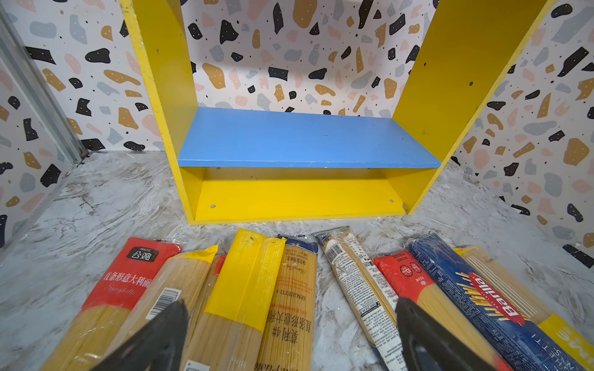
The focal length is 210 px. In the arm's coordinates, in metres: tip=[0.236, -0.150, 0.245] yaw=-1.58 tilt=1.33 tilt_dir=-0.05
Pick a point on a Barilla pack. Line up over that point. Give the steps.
Barilla pack: pixel (531, 352)
Where the gripper would land: below the image
Error right in the image ≈ 0.361 m
Error up in the image ≈ 0.042 m
Image right, in the arm's axes = (cos(yaw), sin(yaw)) = (cos(-1.58), sin(-1.58)) = (-0.009, -1.000)
Image up, in the arm's axes = (-sin(yaw), cos(yaw)) = (1.000, -0.009)
Move = error right * image right + error up * image up = 0.361 * (-0.009, -1.000) + 0.042 * (1.000, -0.009) = (0.039, -0.361) m
New position = tip + move = (0.236, -0.150) + (0.039, -0.361) = (0.275, -0.511) m
Length of the move = sqrt(0.039^2 + (-0.361)^2) = 0.363 m
Already lined up (within 0.02 m)? 0.363 >= 0.02, so no
